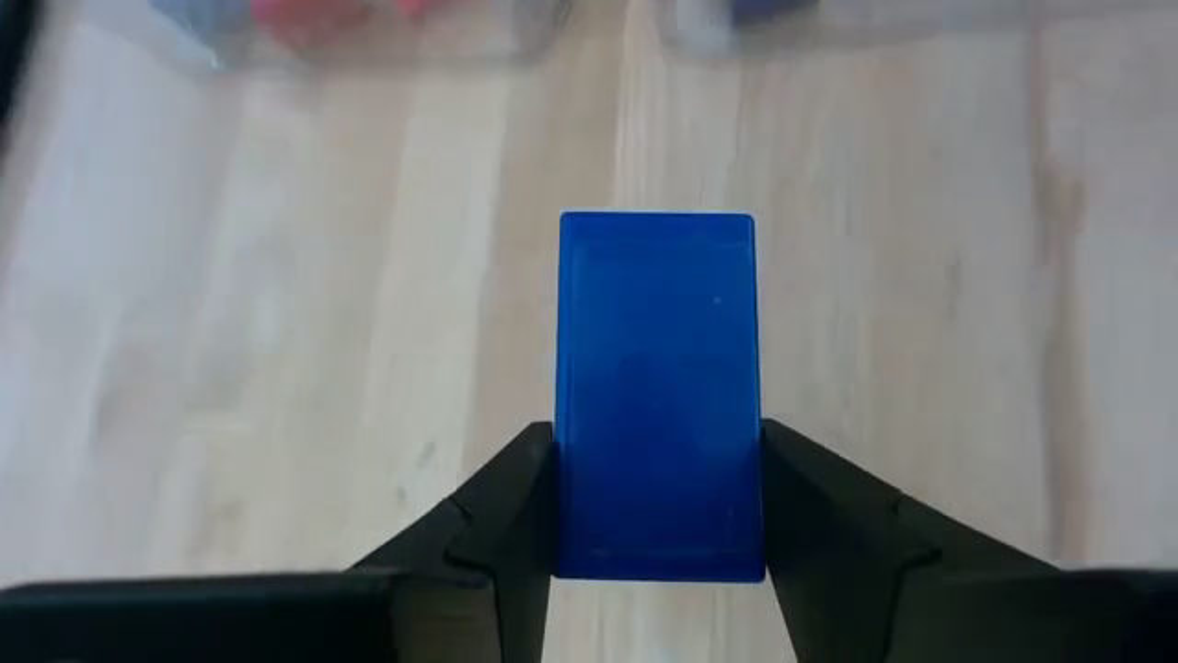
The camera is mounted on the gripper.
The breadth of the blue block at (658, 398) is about 3 cm.
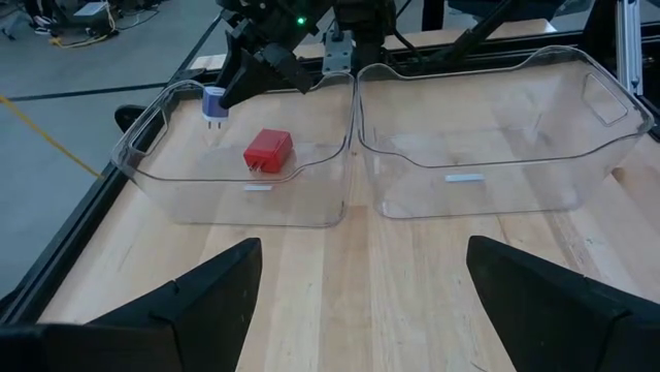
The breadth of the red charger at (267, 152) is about 6 cm.
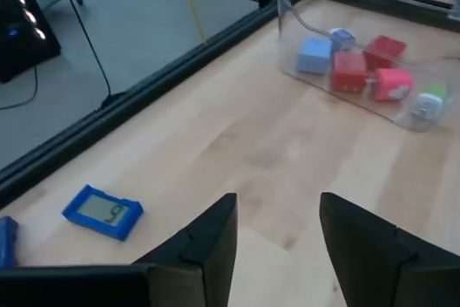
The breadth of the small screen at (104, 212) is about 3 cm.
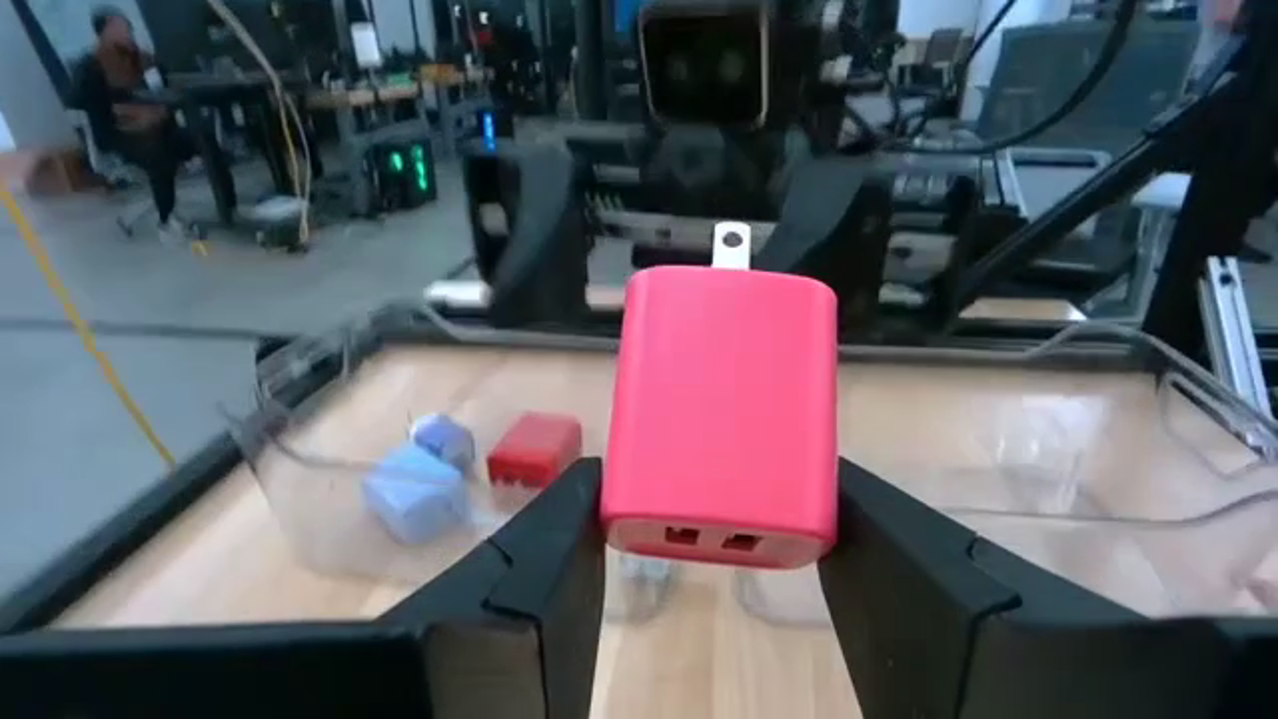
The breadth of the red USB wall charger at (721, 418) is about 3 cm.
